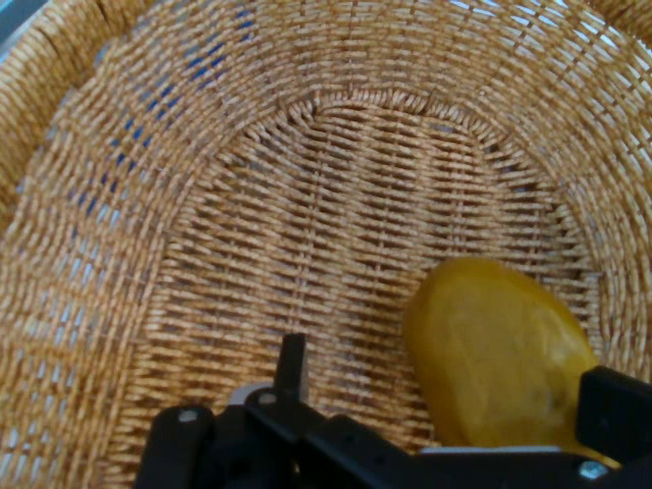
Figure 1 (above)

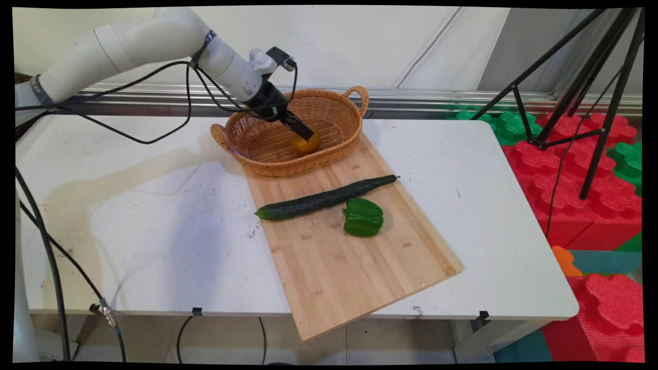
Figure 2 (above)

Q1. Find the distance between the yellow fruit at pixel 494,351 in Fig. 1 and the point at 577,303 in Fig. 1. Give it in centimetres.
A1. About 7.7 centimetres.

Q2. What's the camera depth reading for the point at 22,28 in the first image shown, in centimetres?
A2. It's 35.5 centimetres away.

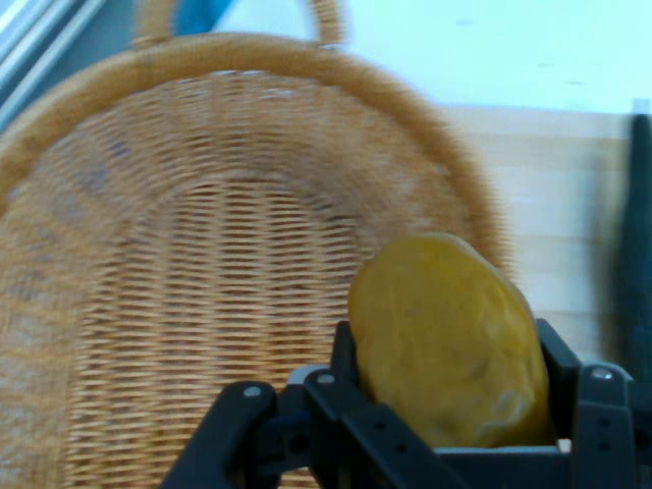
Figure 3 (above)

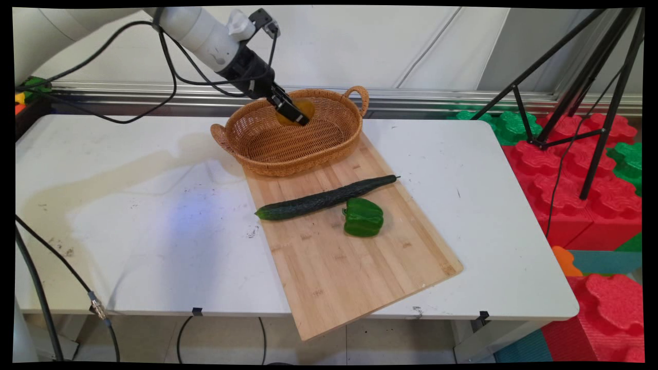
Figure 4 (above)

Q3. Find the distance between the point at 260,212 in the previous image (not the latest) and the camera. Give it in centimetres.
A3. Approximately 36.5 centimetres.

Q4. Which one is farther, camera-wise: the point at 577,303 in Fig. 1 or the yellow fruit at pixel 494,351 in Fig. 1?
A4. The point at 577,303 in Fig. 1 is the farther one.

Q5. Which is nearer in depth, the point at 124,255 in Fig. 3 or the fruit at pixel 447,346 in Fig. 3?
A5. The fruit at pixel 447,346 in Fig. 3 is the nearer one.

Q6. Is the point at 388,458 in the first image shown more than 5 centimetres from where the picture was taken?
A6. yep

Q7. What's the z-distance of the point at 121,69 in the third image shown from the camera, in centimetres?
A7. 31.6 centimetres from the camera.

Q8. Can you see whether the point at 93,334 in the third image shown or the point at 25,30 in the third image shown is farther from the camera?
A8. I think the point at 25,30 in the third image shown.

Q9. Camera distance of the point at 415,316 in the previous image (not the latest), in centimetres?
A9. Close to 15.2 centimetres.

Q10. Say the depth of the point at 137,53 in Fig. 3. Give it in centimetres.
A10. Close to 31.5 centimetres.

